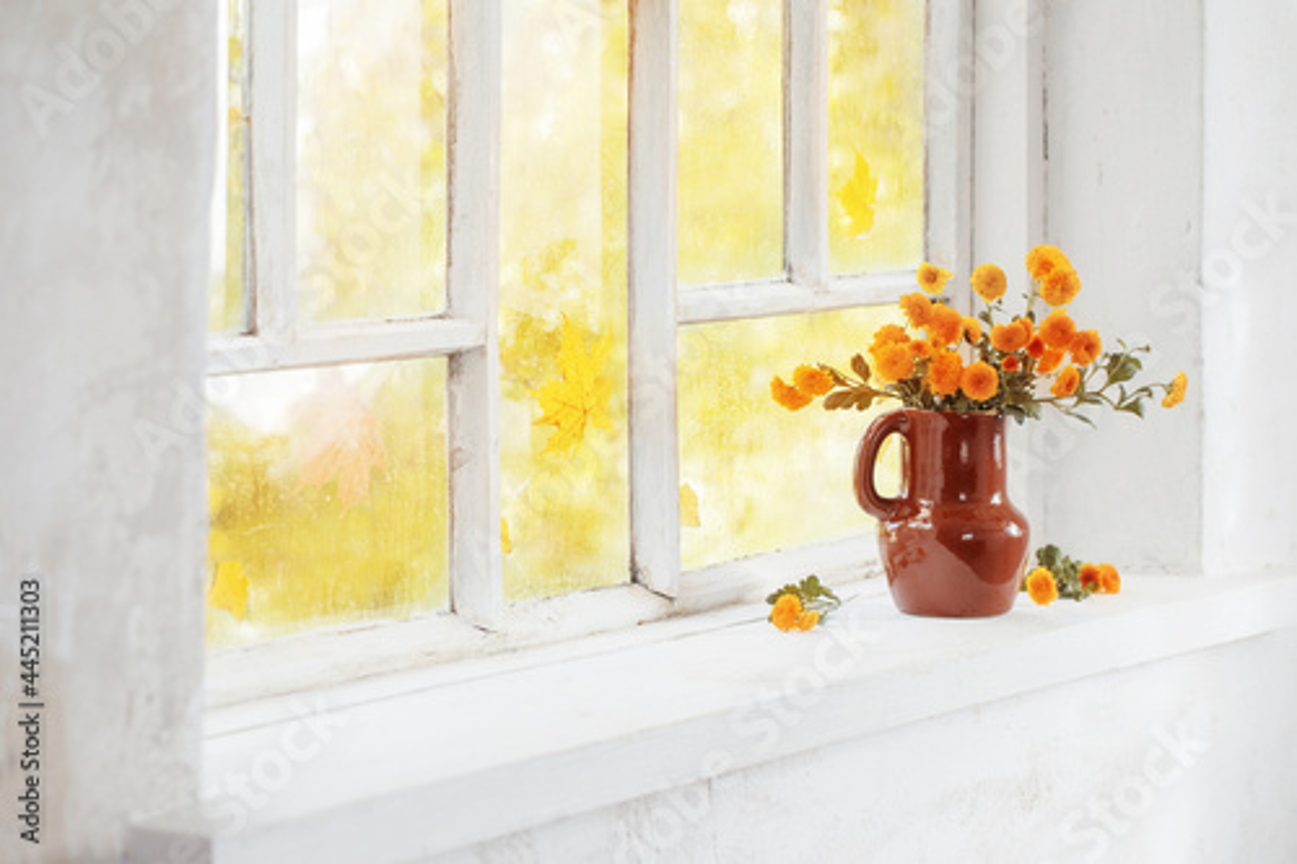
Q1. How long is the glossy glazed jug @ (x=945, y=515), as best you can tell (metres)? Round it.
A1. 0.2

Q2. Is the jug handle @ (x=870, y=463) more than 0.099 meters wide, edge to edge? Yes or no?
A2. no

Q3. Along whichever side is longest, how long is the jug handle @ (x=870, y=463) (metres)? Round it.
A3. 0.1

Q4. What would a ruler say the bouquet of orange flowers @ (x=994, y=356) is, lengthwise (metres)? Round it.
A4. 0.4

